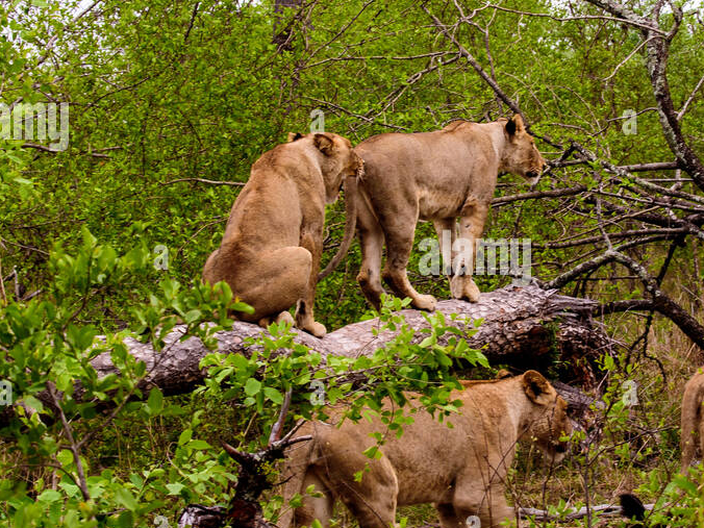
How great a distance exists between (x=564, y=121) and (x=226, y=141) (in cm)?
363

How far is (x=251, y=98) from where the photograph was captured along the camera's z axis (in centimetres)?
989

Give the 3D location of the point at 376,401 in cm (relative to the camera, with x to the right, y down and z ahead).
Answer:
(10, 55, 462)

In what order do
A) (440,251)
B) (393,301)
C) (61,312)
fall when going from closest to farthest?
(61,312) < (393,301) < (440,251)

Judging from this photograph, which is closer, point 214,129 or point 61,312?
point 61,312

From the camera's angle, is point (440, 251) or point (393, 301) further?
point (440, 251)

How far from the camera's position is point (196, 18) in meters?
10.0

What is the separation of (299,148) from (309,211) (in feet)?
1.54

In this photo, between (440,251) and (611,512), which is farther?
(440,251)

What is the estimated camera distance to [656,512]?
4812 millimetres

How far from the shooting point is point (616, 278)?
10.7 meters

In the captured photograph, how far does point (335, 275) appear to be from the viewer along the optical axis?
9.63m

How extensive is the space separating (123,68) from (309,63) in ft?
5.28

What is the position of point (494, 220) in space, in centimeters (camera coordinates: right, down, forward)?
(129, -40, 1054)

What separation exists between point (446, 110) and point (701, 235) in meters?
3.41

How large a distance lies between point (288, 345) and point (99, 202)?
5.07m

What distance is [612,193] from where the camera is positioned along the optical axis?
960 centimetres

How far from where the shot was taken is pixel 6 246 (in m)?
8.63

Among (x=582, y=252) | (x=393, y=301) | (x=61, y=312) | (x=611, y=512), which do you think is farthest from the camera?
(x=582, y=252)

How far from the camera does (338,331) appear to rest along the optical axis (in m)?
7.94

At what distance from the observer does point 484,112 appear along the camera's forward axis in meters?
11.1

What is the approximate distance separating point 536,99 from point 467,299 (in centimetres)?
258

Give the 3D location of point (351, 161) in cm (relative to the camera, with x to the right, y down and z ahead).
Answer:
(0, -71, 815)
